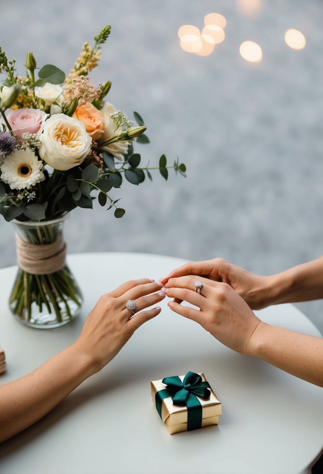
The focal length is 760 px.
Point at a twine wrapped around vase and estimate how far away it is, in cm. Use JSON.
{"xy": [41, 256], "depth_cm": 133.2}
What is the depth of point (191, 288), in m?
1.304
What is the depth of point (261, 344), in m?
1.236
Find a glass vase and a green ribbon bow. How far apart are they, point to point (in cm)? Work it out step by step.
Glass vase: pixel (39, 285), depth ≈ 135.9 cm
Green ribbon bow: pixel (185, 396), depth ≈ 116.4 cm
Difference across the image ≈ 29.9 cm
Depth difference = 135.9 - 116.4 = 19.5 cm
Distance = √(difference across the image² + depth difference²) = √(29.9² + 19.5²) = 35.7 cm
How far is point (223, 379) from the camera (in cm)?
128.1
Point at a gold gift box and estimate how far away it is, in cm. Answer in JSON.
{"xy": [180, 412], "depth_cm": 115.2}
